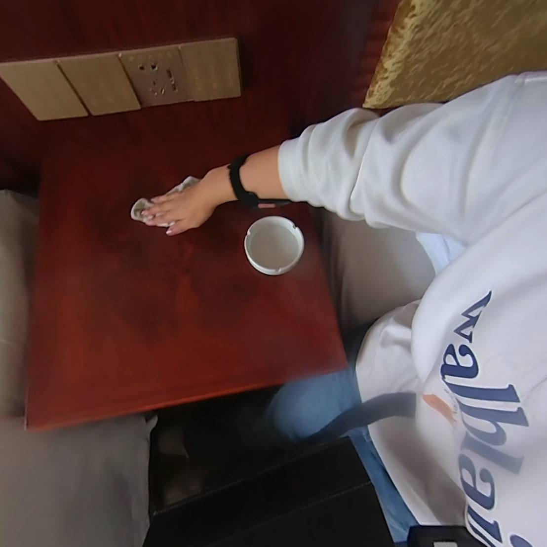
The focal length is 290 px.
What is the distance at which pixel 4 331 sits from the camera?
0.52 metres

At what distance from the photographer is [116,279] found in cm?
48.9

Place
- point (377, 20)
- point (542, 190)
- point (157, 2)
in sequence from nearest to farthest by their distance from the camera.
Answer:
point (542, 190), point (157, 2), point (377, 20)

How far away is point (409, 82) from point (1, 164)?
2.621ft

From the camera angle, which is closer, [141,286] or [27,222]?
[141,286]

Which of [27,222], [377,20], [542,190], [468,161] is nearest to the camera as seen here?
[542,190]

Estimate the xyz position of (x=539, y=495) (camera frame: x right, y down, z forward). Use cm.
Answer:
(16.1, 13.4, 17.2)

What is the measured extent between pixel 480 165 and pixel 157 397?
48.2 cm

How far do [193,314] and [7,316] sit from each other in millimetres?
362

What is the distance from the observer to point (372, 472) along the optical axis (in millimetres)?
462

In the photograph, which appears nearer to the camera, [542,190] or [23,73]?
[542,190]

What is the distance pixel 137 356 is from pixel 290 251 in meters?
0.31

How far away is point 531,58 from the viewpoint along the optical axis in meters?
0.53

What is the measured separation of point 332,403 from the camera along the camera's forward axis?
51.9 centimetres

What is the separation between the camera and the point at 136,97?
1.561ft

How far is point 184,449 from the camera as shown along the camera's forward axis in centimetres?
87.8

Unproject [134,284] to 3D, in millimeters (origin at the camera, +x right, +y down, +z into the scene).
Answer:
(-240, 19, 490)

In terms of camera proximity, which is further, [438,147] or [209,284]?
[209,284]

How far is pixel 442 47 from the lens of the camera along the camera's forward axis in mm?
468

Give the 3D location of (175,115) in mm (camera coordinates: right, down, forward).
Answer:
(-184, -297, 535)

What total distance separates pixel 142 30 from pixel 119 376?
52.2cm

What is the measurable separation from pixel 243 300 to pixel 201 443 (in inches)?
23.29

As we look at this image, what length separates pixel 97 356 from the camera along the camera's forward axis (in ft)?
1.51
